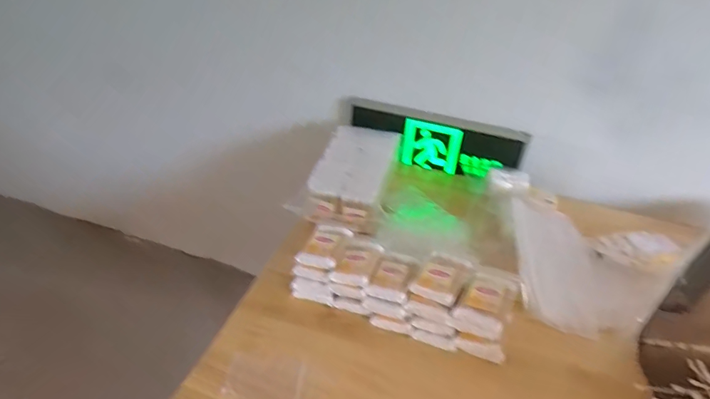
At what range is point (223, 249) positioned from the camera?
1174mm

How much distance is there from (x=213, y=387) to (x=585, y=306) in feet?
1.645

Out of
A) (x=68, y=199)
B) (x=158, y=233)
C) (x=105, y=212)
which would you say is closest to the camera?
(x=68, y=199)

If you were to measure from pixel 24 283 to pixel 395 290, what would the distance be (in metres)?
0.642

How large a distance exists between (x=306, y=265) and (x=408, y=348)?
17.8cm

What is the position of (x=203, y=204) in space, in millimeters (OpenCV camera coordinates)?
(-333, 10, 1024)

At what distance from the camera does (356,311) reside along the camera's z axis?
0.651 metres

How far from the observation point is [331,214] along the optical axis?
747 mm

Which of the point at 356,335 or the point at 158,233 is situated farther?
the point at 158,233

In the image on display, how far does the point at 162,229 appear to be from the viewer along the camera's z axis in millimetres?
999

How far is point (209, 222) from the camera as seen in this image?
1.083m

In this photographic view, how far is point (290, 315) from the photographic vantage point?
0.647 metres

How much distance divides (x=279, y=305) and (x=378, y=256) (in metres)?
0.155

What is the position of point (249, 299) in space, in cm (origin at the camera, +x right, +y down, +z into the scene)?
(-14.9, 14.2, 66.2)

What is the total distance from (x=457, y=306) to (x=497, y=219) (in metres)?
0.226

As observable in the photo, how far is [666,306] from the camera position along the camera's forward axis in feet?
1.840

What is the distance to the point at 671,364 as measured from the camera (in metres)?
0.578

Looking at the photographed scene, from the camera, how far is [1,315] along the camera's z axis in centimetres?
79.1

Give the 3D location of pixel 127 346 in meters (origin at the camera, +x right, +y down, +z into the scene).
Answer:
(-0.516, 0.333, 1.053)

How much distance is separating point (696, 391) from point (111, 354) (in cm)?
105.9

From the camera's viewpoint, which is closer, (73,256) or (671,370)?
(671,370)

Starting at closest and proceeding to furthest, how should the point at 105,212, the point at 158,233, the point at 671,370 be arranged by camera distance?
the point at 671,370 < the point at 105,212 < the point at 158,233

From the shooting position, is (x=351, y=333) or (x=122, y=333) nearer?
(x=351, y=333)
